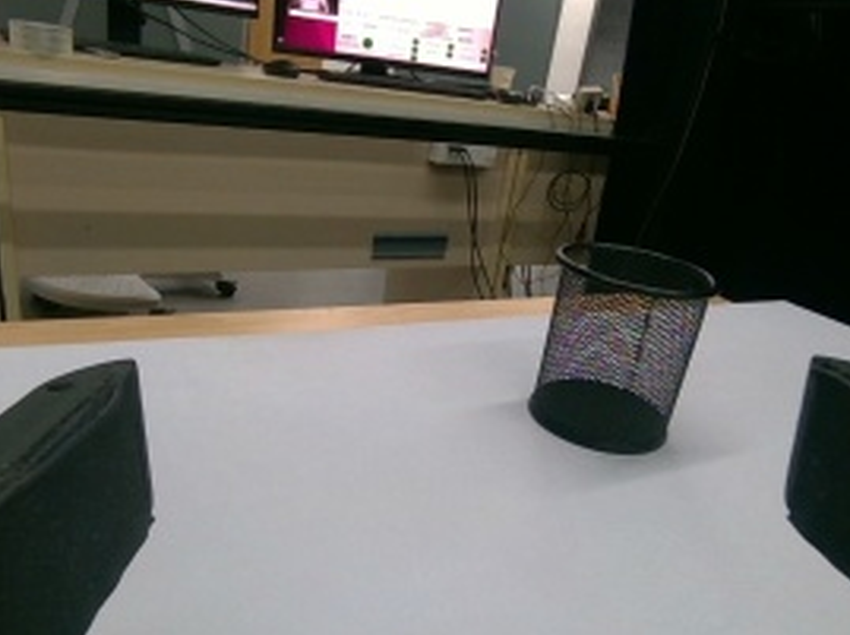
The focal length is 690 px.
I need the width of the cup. approx. 7.6 centimeters
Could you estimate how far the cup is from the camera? approx. 36.6 centimeters
